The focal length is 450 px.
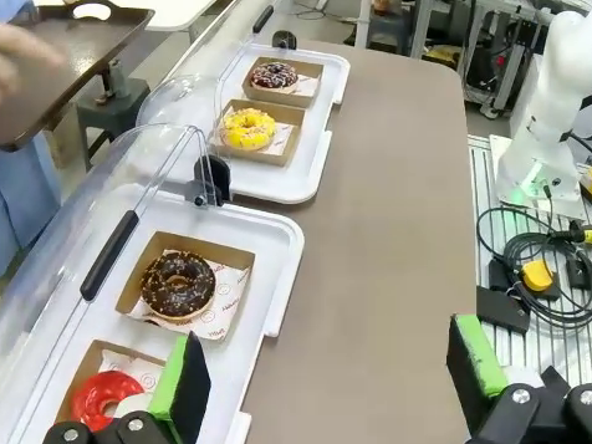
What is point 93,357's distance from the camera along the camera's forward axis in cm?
47.4

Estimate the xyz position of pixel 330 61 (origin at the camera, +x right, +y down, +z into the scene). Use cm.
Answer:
(7.4, -34.0, 91.7)

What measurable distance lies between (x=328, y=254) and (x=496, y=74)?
2.272 meters

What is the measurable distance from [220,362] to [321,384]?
4.70 inches

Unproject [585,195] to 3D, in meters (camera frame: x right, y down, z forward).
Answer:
(0.702, -0.056, 0.939)

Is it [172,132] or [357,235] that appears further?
[357,235]

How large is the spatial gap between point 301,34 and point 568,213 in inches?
101.43

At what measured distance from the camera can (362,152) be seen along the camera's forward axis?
0.769 metres

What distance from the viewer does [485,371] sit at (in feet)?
0.330

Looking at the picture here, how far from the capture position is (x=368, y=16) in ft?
7.131

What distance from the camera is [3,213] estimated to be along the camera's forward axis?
2.023 ft

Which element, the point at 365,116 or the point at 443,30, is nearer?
the point at 365,116

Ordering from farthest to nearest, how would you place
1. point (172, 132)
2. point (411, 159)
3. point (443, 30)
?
point (443, 30), point (411, 159), point (172, 132)

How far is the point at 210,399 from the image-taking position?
473mm

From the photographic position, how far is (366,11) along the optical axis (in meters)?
2.156

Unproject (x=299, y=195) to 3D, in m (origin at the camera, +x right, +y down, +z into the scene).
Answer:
(0.005, -0.038, 0.653)

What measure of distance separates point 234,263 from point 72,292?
0.272 meters

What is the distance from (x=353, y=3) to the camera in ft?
11.364

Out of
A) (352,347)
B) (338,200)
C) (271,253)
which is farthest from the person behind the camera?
(338,200)

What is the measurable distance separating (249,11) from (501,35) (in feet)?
7.842

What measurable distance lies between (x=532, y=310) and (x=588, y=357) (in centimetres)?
15.1

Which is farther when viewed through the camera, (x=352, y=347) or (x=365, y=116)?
(x=365, y=116)

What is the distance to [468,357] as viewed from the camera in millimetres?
109
